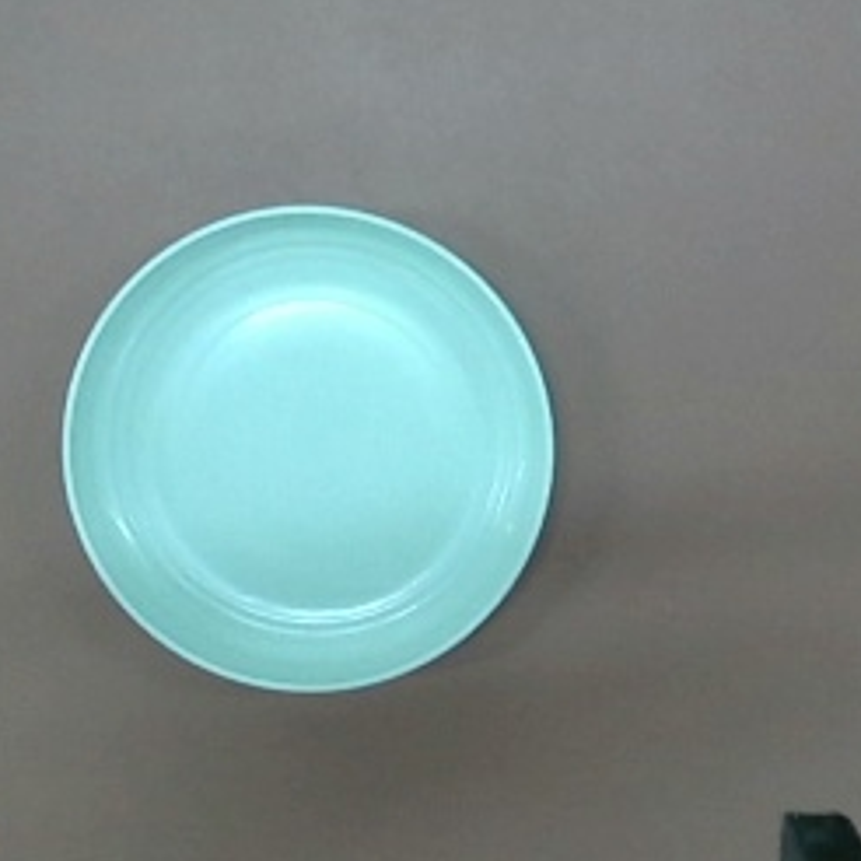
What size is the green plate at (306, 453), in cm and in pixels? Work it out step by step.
True size: about 19.8 cm
Edge pixels: (61, 449), (554, 449)
Apparent size = 554 - 61 = 493 px
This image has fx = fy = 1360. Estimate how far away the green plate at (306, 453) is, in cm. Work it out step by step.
Distance from the camera = focal length * true size / apparent size = 1360 * 19.8 / 493 = 54.6 cm
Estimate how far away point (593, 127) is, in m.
0.567
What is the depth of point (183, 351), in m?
0.561
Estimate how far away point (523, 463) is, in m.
0.553
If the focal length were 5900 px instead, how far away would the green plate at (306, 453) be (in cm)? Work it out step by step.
Distance from the camera = focal length * true size / apparent size = 5900 * 19.8 / 493 = 237.0 cm
